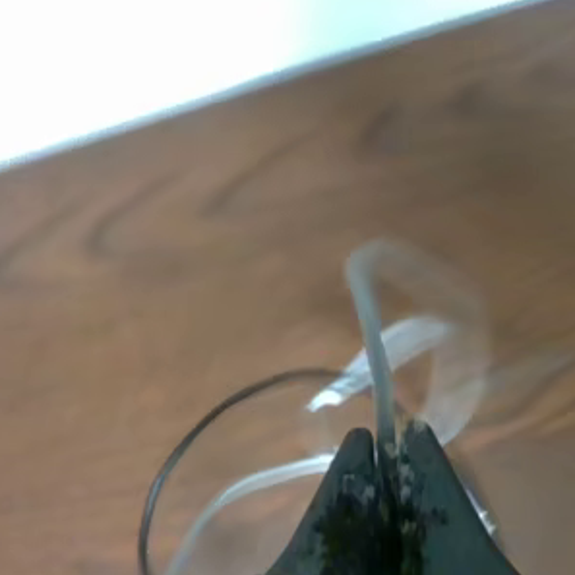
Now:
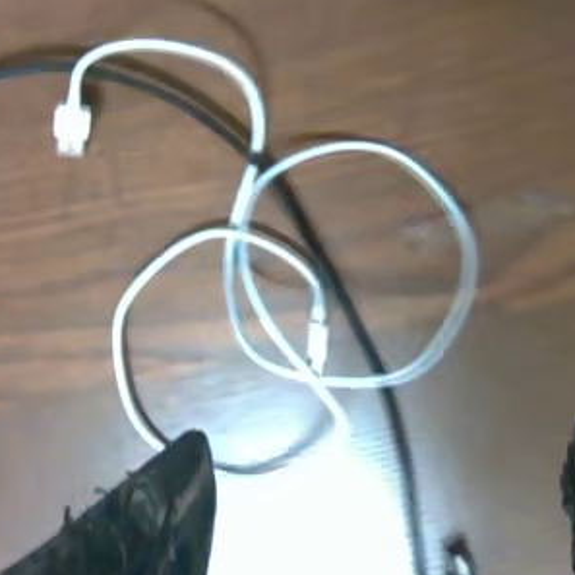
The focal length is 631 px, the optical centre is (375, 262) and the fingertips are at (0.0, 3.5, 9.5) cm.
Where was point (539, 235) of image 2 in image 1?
[551, 379]
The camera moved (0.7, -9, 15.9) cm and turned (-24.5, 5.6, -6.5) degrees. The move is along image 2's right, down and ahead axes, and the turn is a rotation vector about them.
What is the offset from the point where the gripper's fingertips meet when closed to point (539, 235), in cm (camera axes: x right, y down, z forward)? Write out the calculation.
In image 1: (551, 379)
Lens distortion: small
With the camera's turn undone = (551, 379) rotated by (24.5, -5.6, 6.5) degrees = (488, 121)
Parallax in y = 121 - 235 = -114 px
Pixels from centre = 121 - 262 = -141 px
Depth = (focal length * move down - pixels from centre * move ahead) / parallax = (631 * (-9) - (-141) * 15.9) / (-114) = (-5679 - (-2241.9)) / (-114) = -3437.1 / (-114) = 30.1 cm
Right of the camera = (x - centre x) * depth / focal length = (539 - 375) * 30.1 / 631 = 7.8 cm
Down from the camera = (y - centre y) * depth / focal length = (235 - 262) * 30.1 / 631 = -1.3 cm
From the fingertips = (right, down, depth) - fingertips = (7.8, -1.3, 30.1) - (0.0, 3.5, 9.5) = (7.8, -4.8, 20.6) cm
If I closed now, would that point be between the fingertips? no
